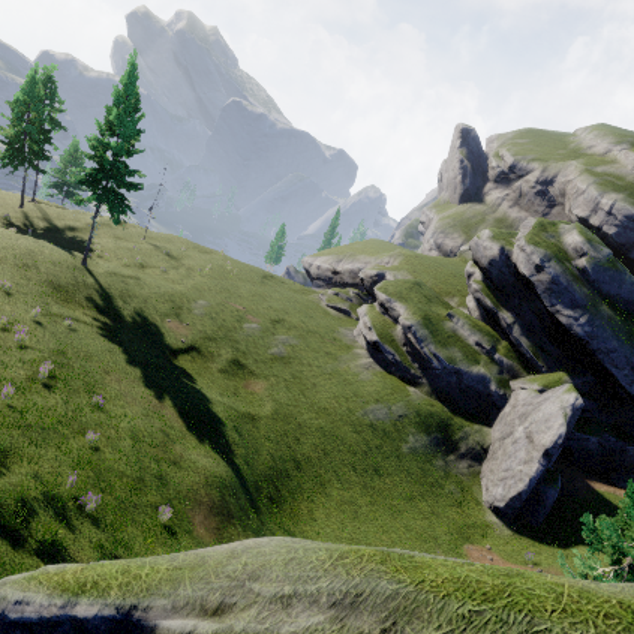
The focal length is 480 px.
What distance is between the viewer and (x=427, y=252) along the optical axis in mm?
67908

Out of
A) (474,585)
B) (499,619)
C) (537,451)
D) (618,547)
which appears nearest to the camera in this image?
(499,619)

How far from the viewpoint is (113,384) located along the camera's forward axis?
2490 cm

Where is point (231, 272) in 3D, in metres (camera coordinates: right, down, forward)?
(-9.20, -4.71, 51.03)

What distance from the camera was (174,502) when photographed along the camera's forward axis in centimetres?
1940

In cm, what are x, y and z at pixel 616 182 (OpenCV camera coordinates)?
(3482, -1558, 5865)

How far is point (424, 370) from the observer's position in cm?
3875

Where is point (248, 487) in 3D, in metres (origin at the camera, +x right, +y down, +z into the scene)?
(-3.55, 8.77, 24.02)

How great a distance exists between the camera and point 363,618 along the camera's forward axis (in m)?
3.01

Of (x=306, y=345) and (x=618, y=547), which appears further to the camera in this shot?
(x=306, y=345)

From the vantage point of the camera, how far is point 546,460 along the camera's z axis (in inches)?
1166

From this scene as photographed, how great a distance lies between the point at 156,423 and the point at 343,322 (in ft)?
89.1

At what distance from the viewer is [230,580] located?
11.4 feet

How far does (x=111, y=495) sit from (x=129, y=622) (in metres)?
15.5

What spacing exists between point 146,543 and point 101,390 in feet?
33.2

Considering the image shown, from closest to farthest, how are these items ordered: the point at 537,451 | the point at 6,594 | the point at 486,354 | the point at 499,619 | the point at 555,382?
the point at 499,619 < the point at 6,594 < the point at 537,451 < the point at 555,382 < the point at 486,354

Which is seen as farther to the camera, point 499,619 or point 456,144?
point 456,144

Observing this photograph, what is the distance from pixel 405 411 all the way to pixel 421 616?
33.4 meters

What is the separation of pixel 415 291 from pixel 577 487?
1982 centimetres

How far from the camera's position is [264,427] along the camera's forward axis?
2977cm

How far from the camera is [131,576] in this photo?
12.4ft

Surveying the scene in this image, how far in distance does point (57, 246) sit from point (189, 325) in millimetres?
12873

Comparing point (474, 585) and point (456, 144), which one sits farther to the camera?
point (456, 144)
